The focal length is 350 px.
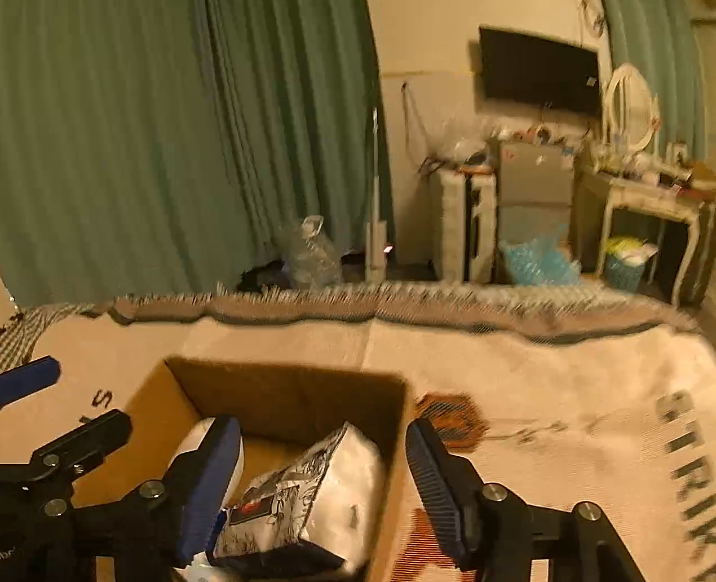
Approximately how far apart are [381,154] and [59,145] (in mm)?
1574

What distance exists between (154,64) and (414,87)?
4.272ft

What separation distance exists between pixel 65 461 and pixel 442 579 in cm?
25.6

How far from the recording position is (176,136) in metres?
1.367

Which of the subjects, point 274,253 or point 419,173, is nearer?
point 419,173

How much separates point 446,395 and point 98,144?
134.0 cm

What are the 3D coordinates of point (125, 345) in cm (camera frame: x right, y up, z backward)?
(-36.2, -7.7, -45.1)

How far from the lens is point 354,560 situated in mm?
132

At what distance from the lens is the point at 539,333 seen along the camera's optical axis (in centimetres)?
40.4

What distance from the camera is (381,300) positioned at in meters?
0.472

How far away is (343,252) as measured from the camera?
7.154 ft

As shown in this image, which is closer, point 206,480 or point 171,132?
point 206,480

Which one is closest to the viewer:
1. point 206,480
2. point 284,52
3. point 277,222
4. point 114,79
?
point 206,480

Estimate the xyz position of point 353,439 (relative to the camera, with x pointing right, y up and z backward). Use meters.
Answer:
(-0.001, -0.085, -0.189)

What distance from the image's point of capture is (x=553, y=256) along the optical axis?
1.271 meters

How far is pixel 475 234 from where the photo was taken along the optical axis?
1557mm

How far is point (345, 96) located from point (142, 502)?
80.52 inches

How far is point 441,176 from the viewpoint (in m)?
1.478

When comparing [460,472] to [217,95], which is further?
[217,95]

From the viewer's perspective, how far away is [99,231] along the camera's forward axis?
38.26 inches

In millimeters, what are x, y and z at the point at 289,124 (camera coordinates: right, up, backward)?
(-374, 984, -1842)

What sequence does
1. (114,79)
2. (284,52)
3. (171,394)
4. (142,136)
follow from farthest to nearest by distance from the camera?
1. (284,52)
2. (142,136)
3. (114,79)
4. (171,394)

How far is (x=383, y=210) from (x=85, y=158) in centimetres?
156.4
